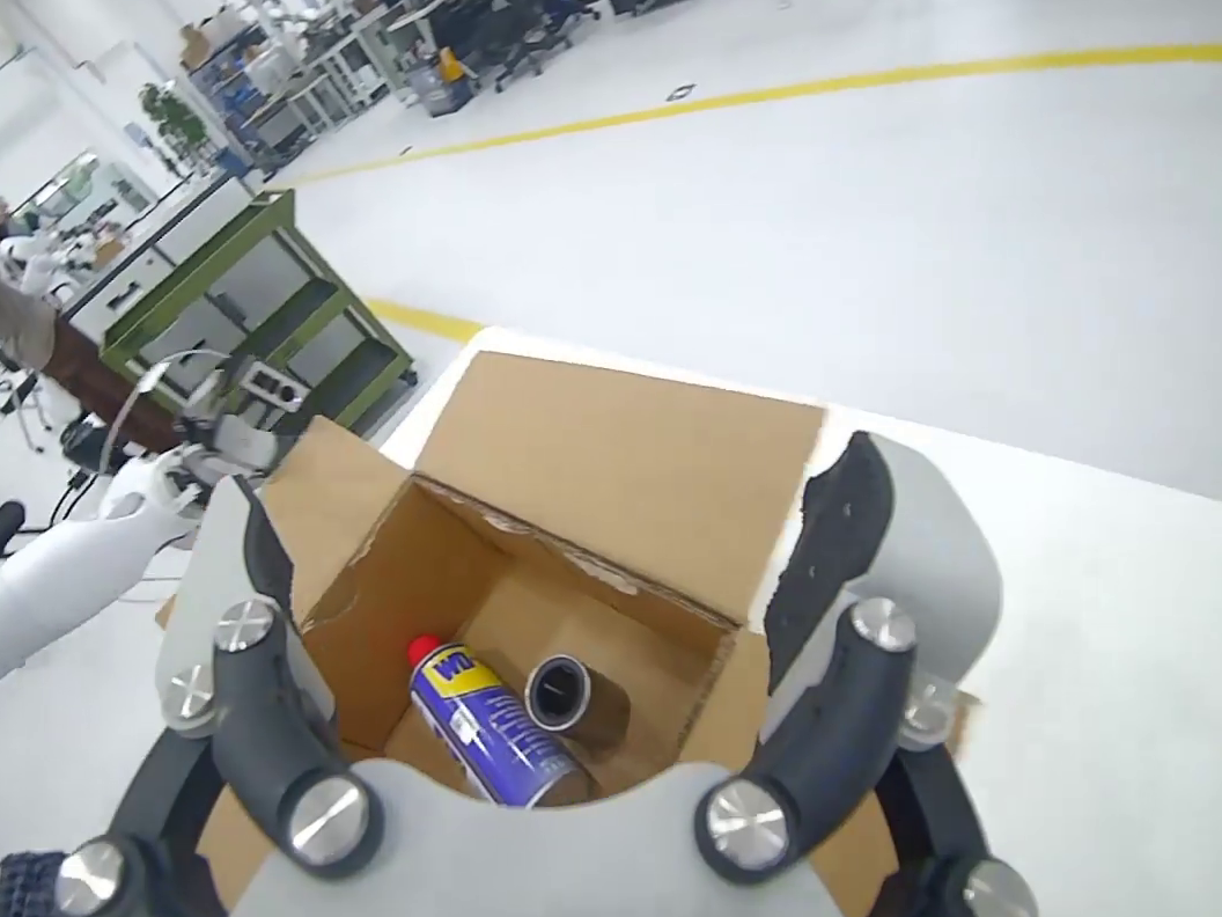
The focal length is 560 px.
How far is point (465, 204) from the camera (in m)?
3.038
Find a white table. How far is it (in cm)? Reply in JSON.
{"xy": [1114, 606], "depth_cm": 30.9}
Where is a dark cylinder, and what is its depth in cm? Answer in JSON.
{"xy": [576, 704], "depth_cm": 36.6}
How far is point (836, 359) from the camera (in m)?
1.284
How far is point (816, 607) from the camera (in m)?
0.083
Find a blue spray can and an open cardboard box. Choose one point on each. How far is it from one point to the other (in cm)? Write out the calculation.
Blue spray can: pixel (487, 717), depth ≈ 40.1 cm
Open cardboard box: pixel (630, 454), depth ≈ 34.5 cm
Difference across the image ≈ 21.4 cm
Depth difference = 40.1 - 34.5 = 5.6 cm
Straight-line distance = √(difference across the image² + depth difference²) = √(21.4² + 5.6²) = 22.1 cm
